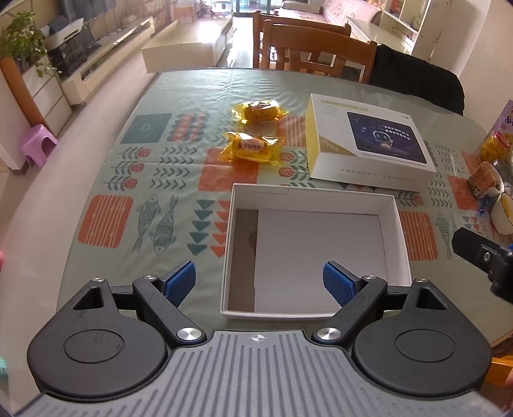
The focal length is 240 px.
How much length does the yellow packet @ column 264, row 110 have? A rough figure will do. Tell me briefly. close to 91 mm
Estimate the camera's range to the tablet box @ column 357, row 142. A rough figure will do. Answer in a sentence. Its depth is about 347 mm.
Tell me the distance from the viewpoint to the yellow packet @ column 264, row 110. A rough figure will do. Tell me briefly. 425 mm or so.
